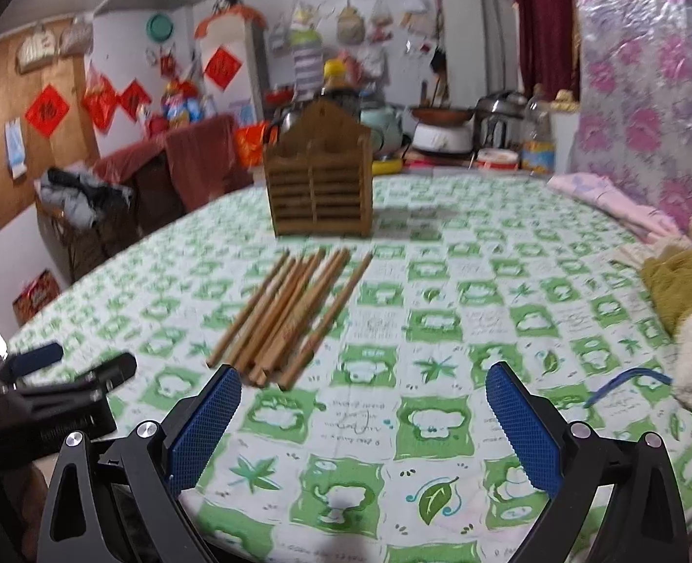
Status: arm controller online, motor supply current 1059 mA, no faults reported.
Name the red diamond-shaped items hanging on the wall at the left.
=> Chinese New Year decorations
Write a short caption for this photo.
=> A gripper faces a bundle of wooden sticks and a slatted wooden holder on a cloth-covered table.
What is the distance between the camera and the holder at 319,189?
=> 385 mm
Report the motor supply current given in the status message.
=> 1059 mA
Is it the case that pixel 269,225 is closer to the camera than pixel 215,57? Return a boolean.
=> true
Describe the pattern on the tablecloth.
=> It has a green and white checked pattern with leaves and other printed motifs.
